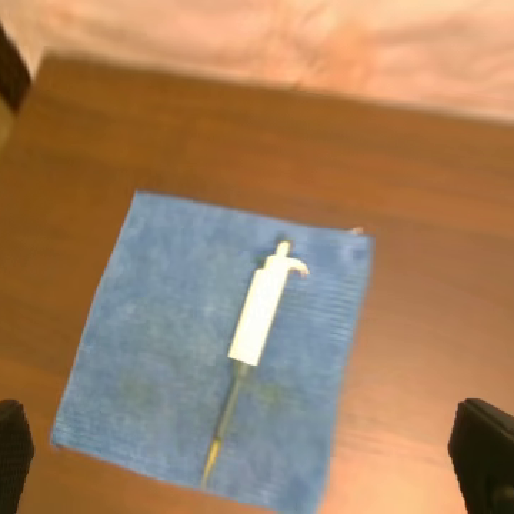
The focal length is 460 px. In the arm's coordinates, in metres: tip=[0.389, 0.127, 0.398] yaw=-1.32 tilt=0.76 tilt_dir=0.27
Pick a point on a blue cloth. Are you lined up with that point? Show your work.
Blue cloth: pixel (150, 376)
Spot straight below the gripper: (260, 407)
Offset right in the picture ≈ -0.118 m
Offset up in the picture ≈ 0.029 m
Picture right, in the arm's axes = (cos(yaw), sin(yaw)) = (cos(-1.32), sin(-1.32)) = (0.248, -0.969)
Picture up, in the arm's axes = (-sin(yaw), cos(yaw)) = (0.969, 0.248)
Move = offset right × picture right + offset up × picture up = -0.118 × (0.248, -0.969) + 0.029 × (0.969, 0.248) = (-0.001, 0.122) m
Goal = tip + move = (0.389, 0.127) + (-0.001, 0.122) = (0.388, 0.249) m
Length of the move = √((-0.001)² + 0.122²) = 0.122 m
Lined up (within 0.02 m)? 0.122 ≥ 0.02, so no
